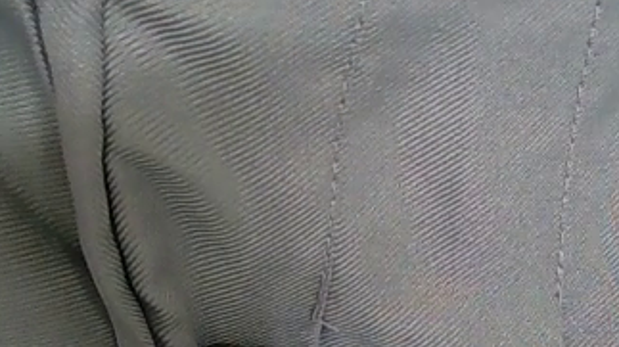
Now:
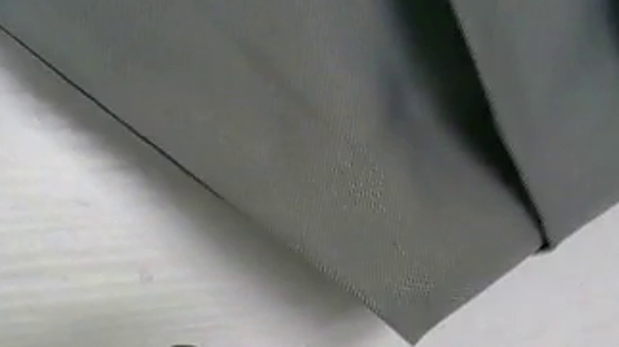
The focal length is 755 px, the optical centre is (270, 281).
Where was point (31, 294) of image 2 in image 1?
out of view
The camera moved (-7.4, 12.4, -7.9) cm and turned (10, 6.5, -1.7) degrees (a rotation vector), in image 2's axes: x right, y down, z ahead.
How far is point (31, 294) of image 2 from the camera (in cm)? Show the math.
Match in image 1: out of view, so can't triangulate
Depth ~ 19.9 cm
